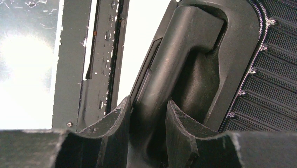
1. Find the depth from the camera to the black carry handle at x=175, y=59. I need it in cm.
13.4 cm.
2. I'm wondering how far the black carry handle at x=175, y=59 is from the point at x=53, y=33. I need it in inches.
12.6 in.
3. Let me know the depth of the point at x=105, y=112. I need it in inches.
13.4 in.
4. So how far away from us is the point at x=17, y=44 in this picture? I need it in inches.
13.1 in.
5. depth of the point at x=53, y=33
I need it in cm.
33.2 cm.
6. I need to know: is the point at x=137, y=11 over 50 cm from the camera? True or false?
False.
